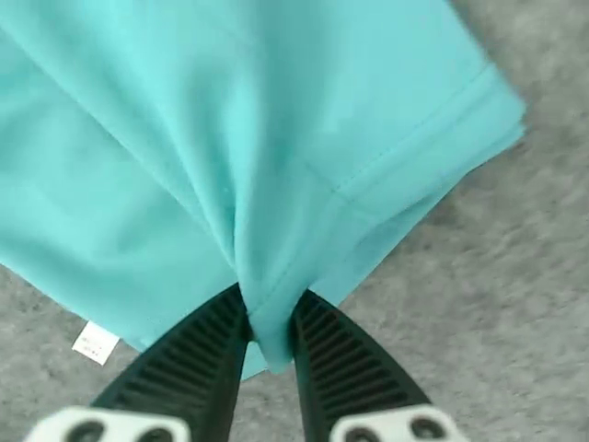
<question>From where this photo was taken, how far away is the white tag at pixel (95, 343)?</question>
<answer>7.3 inches</answer>
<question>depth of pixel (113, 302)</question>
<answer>6.3 inches</answer>
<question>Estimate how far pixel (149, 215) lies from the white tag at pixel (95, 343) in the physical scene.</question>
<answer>3.2 inches</answer>
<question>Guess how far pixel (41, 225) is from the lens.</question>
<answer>5.9 inches</answer>
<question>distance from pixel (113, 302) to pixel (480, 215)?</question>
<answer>5.6 inches</answer>
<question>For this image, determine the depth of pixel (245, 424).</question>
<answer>8.2 inches</answer>
